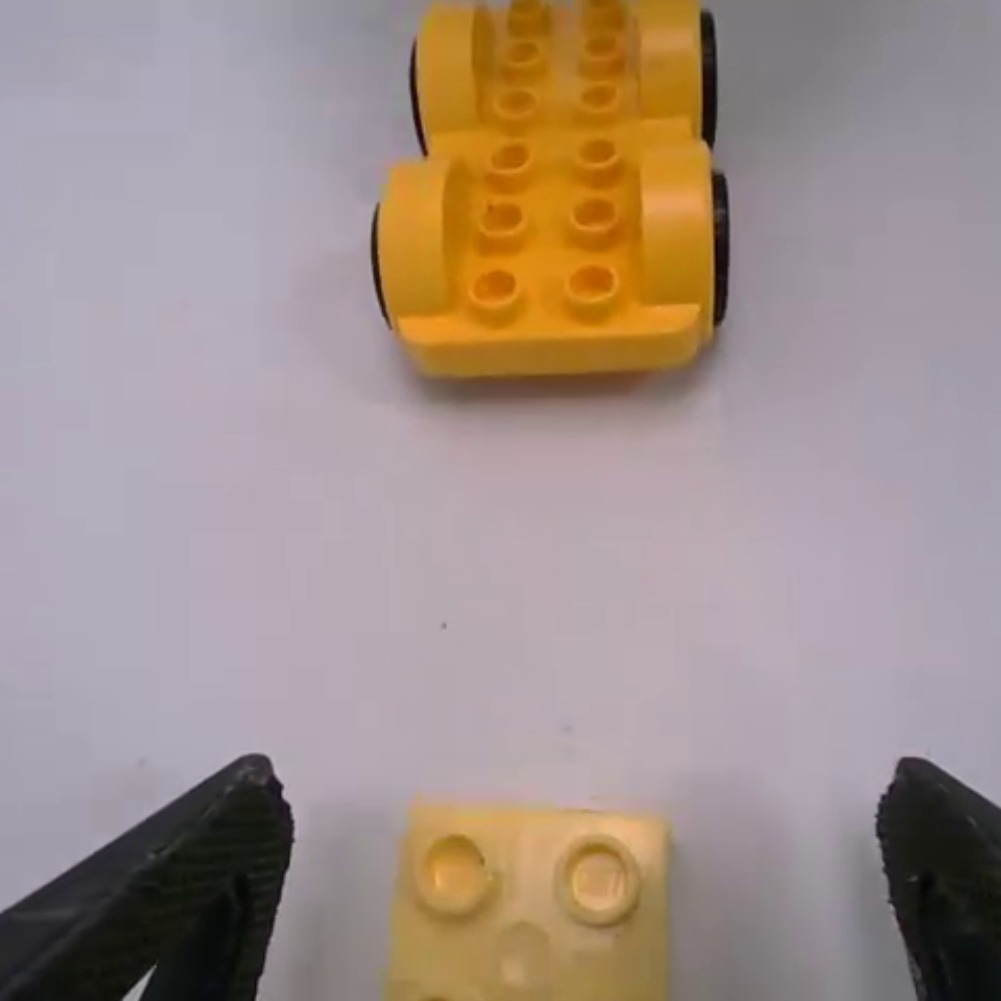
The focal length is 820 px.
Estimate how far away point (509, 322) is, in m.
0.134
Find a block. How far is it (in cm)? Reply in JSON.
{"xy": [526, 918], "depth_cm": 9.1}
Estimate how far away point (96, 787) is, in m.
0.125
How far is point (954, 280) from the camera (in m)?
0.155
